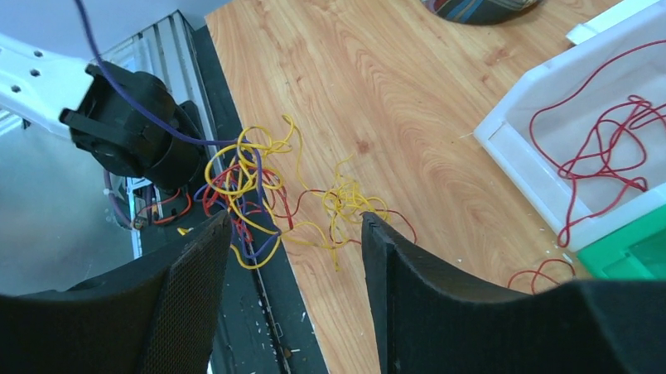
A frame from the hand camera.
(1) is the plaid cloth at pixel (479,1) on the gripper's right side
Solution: Yep
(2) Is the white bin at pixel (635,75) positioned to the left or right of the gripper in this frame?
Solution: From what I can see, right.
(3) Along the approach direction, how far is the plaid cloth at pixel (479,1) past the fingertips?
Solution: Still 0.308 m.
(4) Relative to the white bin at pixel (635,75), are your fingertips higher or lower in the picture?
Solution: The fingertips are lower in the picture.
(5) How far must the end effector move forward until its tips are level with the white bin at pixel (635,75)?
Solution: 0.179 m.
